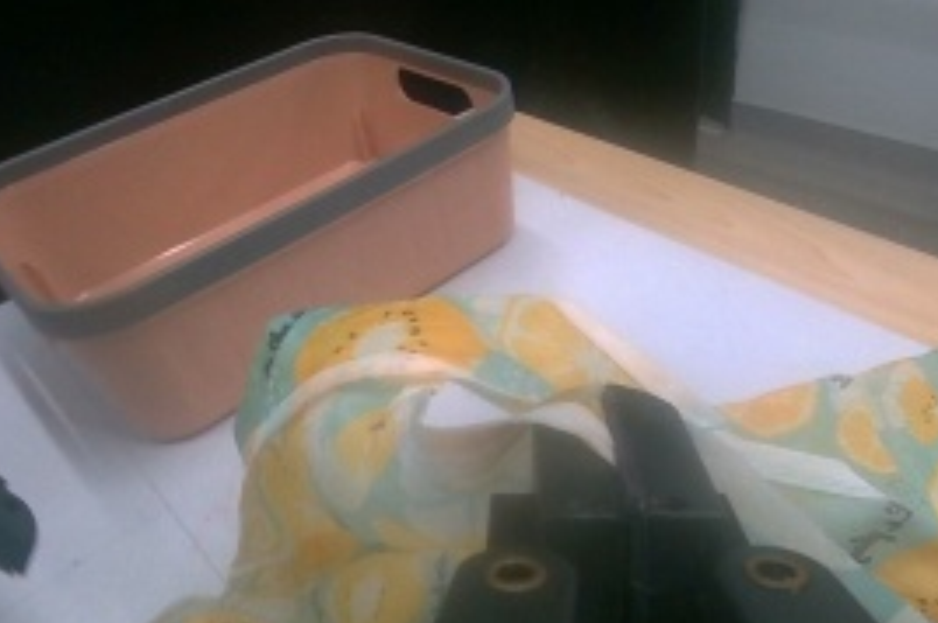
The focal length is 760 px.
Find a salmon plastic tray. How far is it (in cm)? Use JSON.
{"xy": [348, 229], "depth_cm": 36.1}
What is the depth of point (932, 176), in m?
1.578
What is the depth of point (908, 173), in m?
1.604
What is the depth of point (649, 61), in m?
1.160
